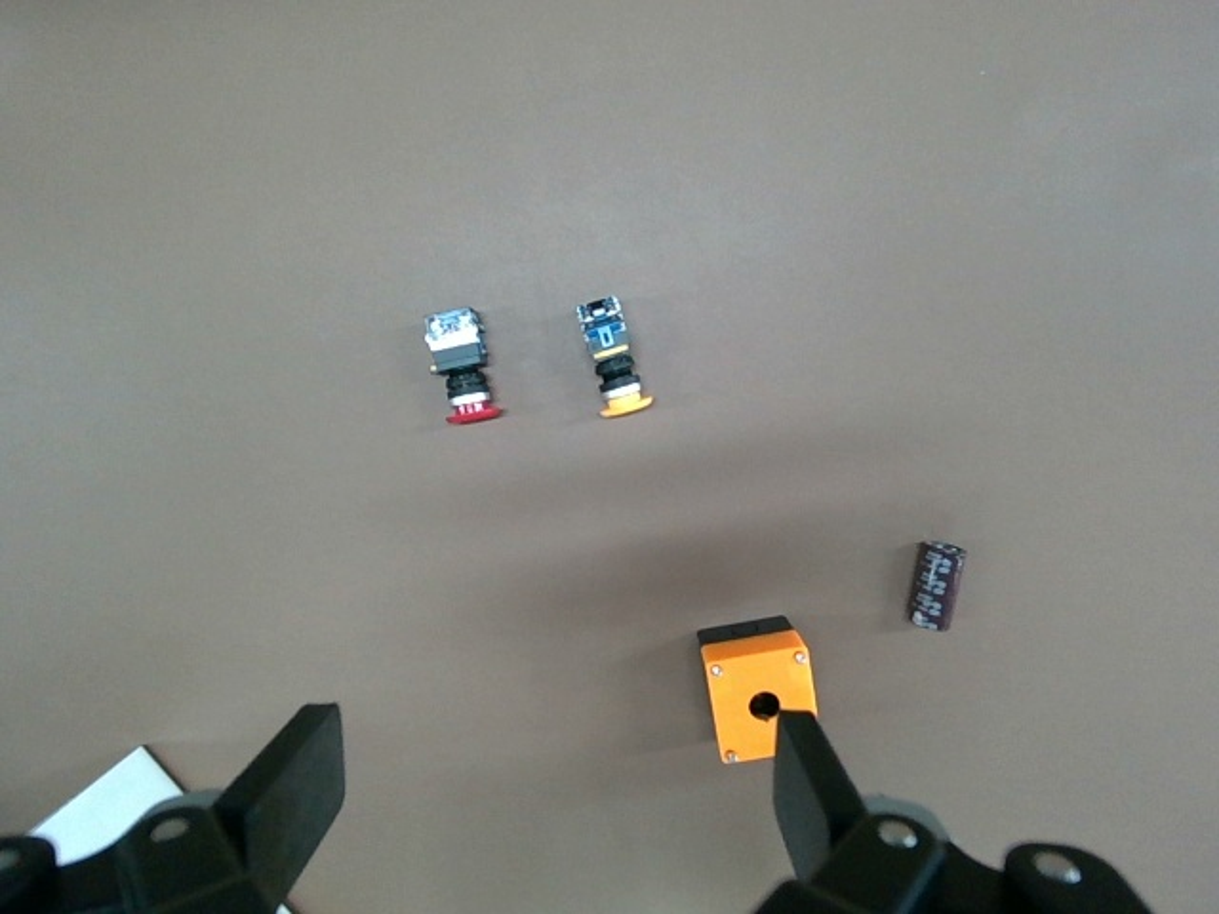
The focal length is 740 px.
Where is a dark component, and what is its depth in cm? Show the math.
Pixel: (941, 560)
Edges: (927, 626), (944, 542)
Size in pixels = √((944 − 927)² + (626 − 542)²) = 86 px
Actual size ≈ 6.4 cm
Distance from the camera = focal length × actual size / size in pixels = 740 × 6.4 / 86 = 55.1 cm
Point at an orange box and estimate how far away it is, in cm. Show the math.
Pixel: (755, 661)
Edges: (711, 698), (812, 679)
Size in pixels = √((812 − 711)² + (698 − 679)²) = 103 px
Actual size ≈ 7.2 cm
Distance from the camera = focal length × actual size / size in pixels = 740 × 7.2 / 103 = 51.7 cm
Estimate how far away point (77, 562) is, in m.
0.565
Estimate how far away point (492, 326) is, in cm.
53.9
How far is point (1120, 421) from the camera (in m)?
0.548
